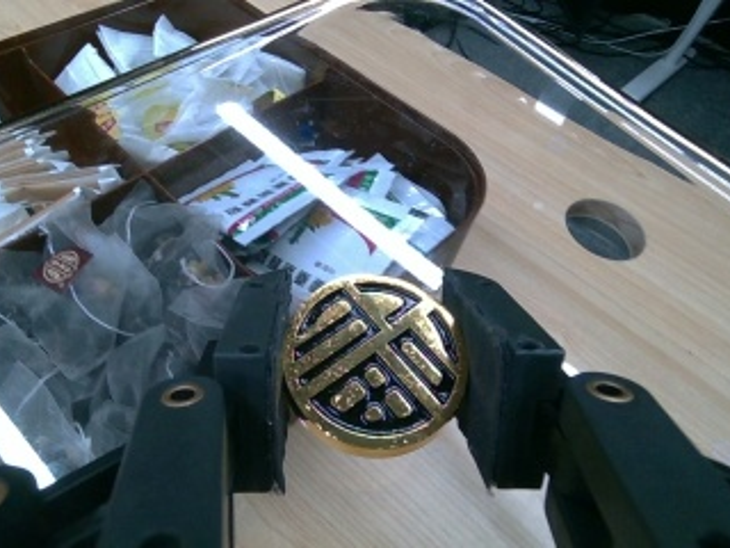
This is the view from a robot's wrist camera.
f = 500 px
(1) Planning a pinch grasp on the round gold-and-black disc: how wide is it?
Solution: 3.2 centimeters
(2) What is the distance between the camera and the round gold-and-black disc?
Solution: 8.7 centimeters
